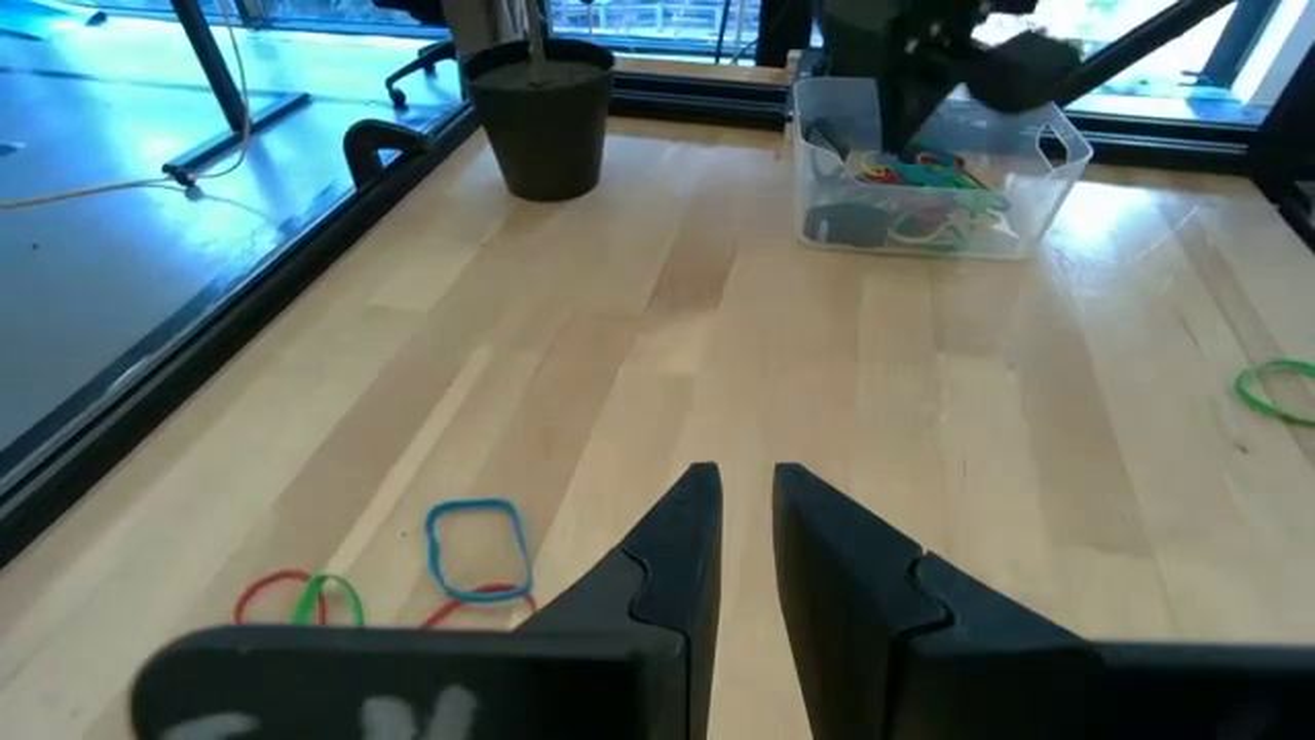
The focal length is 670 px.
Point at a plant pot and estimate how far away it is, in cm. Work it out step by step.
Location: (545, 120)
Edges: (481, 120), (605, 120)
Span in pixels = 605 - 481 = 124 px
Real span: about 9.6 cm
Depth = focal length * real span / span in pixels = 670 * 9.6 / 124 = 51.9 cm
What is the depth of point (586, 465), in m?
0.357
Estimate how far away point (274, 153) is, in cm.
264.8
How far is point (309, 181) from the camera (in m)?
2.478
